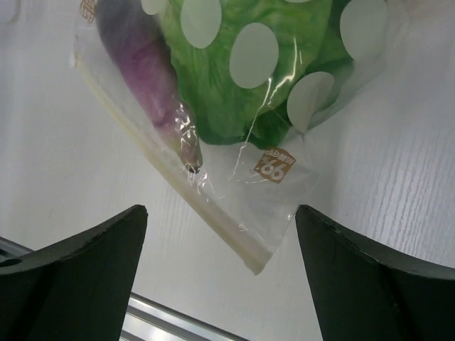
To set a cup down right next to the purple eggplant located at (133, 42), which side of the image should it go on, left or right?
left
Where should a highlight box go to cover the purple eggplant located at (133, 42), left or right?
left
